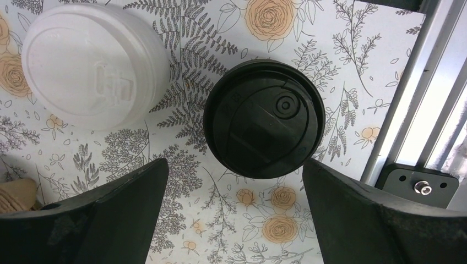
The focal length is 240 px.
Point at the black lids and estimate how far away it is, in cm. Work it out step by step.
Pixel: (263, 118)
Endpoints: (234, 172), (293, 68)
Size in pixels = √((293 − 234)² + (172 − 68)²) = 120 px
True size ≈ 8.2 cm
Distance = focal length × true size / size in pixels = 240 × 8.2 / 120 = 16.4 cm
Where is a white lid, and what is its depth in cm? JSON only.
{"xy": [91, 66], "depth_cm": 15.5}
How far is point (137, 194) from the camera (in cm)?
10.5
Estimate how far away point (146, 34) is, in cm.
17.3
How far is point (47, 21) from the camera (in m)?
0.148
